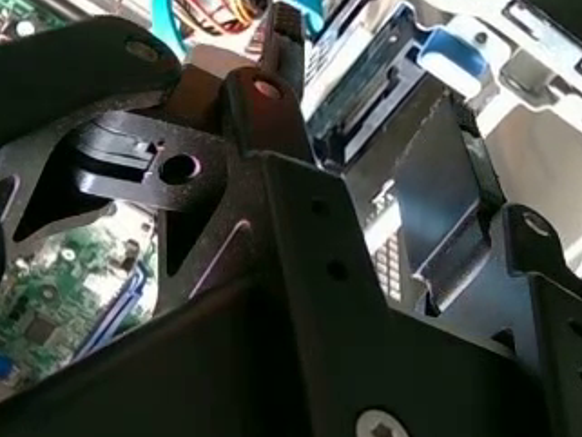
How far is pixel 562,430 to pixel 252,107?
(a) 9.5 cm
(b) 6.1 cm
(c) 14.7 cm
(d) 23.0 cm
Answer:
(b)
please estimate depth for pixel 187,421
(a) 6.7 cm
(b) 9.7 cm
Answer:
(a)
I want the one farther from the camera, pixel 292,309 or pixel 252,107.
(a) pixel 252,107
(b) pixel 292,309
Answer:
(a)
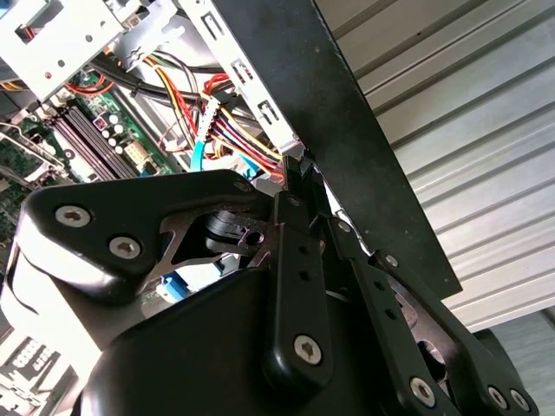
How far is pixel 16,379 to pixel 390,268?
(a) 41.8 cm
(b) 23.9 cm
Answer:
(a)
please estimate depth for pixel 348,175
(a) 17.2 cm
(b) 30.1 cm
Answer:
(a)
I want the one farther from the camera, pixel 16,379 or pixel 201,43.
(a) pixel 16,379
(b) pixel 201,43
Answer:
(a)
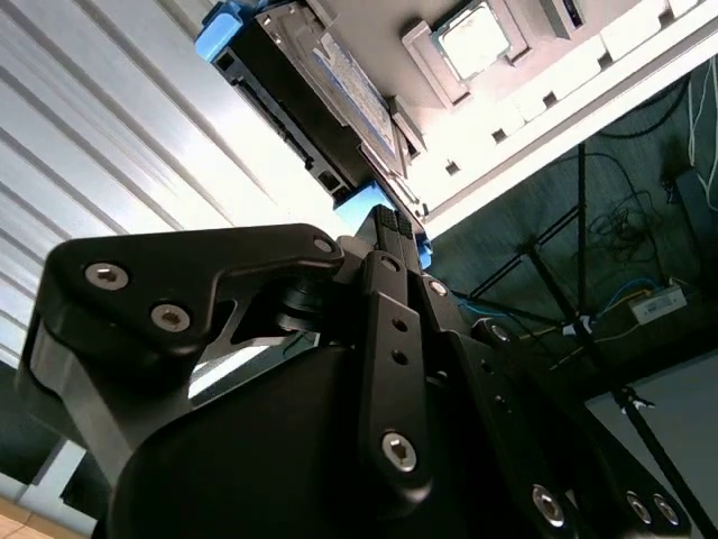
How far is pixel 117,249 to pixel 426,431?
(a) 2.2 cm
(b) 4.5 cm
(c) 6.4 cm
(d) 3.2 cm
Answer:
(c)
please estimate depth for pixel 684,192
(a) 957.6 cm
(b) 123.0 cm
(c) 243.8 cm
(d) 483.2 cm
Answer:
(b)
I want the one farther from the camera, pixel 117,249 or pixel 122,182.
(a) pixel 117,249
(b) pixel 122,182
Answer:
(b)
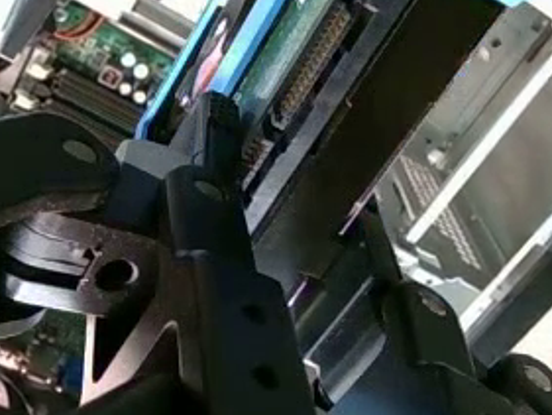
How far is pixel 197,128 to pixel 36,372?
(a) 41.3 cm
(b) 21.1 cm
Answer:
(a)
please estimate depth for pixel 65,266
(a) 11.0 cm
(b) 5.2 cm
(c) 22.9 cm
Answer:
(a)
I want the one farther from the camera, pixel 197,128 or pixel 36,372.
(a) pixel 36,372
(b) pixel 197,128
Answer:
(a)
